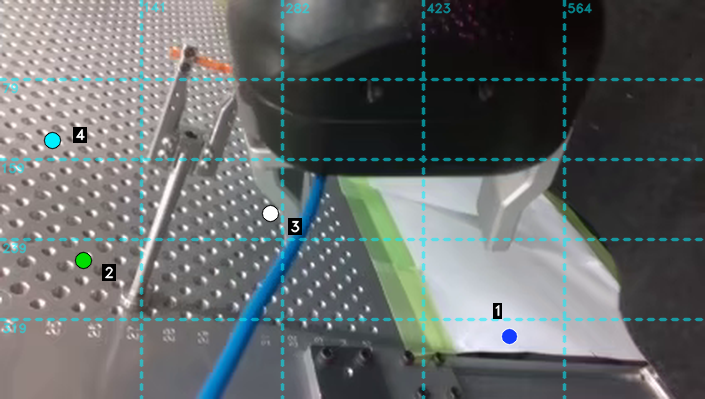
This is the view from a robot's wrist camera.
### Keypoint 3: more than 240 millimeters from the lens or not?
Yep

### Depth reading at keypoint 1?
462 millimeters

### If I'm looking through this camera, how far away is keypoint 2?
311 millimeters

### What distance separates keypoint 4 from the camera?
377 millimeters

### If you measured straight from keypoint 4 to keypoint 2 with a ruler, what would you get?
122 millimeters

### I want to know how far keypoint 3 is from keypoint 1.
243 millimeters

